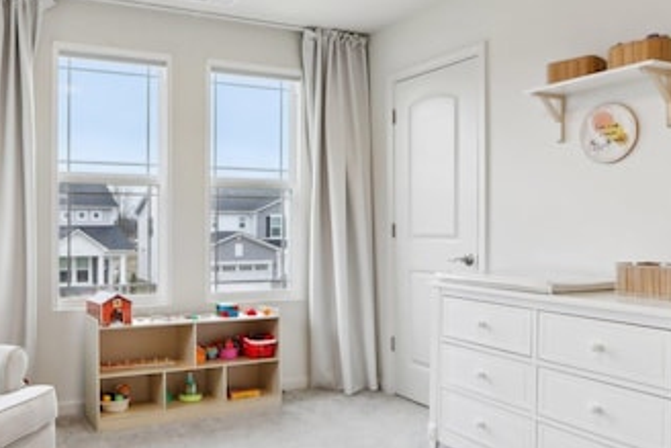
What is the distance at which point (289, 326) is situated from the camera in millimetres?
4304

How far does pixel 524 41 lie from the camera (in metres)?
3.43

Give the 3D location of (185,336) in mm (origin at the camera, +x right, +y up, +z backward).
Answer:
(-919, -684, -3721)

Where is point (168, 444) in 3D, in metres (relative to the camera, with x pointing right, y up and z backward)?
(-0.86, -1.13, -3.11)

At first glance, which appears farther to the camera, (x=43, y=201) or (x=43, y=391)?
(x=43, y=201)

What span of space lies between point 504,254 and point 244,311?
5.15ft

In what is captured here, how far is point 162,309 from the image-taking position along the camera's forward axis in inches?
151

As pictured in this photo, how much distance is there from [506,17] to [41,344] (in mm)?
3119

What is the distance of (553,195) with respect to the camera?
328 centimetres

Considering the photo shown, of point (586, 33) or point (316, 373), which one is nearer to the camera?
point (586, 33)

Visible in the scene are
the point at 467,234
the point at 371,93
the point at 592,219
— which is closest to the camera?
the point at 592,219

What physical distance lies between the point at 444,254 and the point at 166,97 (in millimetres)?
1958

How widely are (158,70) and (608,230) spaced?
8.67ft

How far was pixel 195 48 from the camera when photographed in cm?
395

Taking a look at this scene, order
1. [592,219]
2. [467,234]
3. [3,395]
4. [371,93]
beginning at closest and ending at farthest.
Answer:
[3,395]
[592,219]
[467,234]
[371,93]

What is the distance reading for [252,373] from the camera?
158 inches

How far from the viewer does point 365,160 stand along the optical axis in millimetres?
4440

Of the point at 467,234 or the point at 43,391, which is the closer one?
the point at 43,391

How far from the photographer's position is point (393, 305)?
4303mm

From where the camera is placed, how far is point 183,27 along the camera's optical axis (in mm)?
3908

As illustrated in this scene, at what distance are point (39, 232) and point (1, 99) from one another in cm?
77

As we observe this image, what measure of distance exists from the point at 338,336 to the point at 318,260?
522 mm

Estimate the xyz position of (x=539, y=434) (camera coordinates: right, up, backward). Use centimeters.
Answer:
(78, -83, -264)
